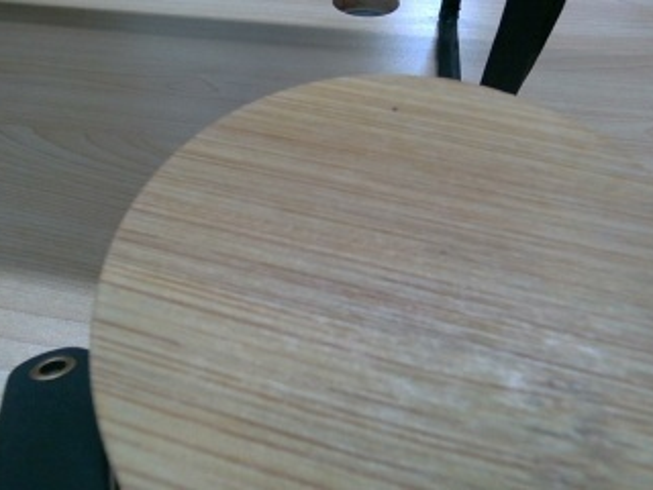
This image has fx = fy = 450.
The distance between the lens and the loose round wooden lid at (423, 284) is 65 mm.
The depth of the spot at pixel (278, 84) is 272 mm.
The distance between the camera and the spot at pixel (192, 239) comes out to 68 mm.
The camera sees the spot at pixel (366, 339) at a depth of 60 mm.
The estimated distance from the loose round wooden lid at (423, 284) to the spot at pixel (117, 315) is 43 mm.
Straight-line distance, the spot at pixel (278, 84) to the spot at pixel (513, 229): 231 mm.
